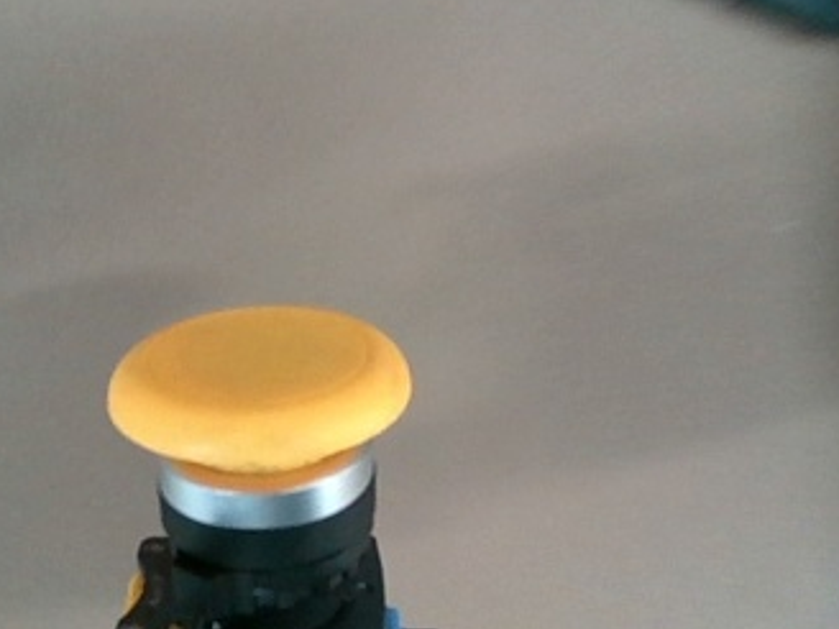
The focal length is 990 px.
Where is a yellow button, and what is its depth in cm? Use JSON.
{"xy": [259, 389], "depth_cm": 12.2}
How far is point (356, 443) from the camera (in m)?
0.123
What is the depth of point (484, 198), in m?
0.210
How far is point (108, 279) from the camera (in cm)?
21.5
